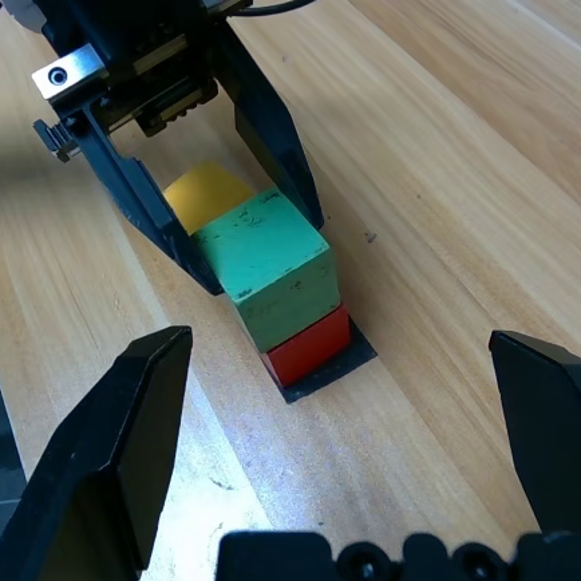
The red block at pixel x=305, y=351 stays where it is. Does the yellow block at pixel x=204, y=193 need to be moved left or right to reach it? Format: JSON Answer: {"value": "right"}
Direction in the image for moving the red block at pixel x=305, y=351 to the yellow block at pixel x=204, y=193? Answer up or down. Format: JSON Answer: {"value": "up"}
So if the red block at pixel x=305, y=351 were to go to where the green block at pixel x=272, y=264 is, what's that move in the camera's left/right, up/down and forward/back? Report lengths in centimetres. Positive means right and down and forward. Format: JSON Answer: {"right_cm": -1.3, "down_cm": -3.5, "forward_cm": -4.6}
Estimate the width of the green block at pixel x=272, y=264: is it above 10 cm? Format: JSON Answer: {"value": false}
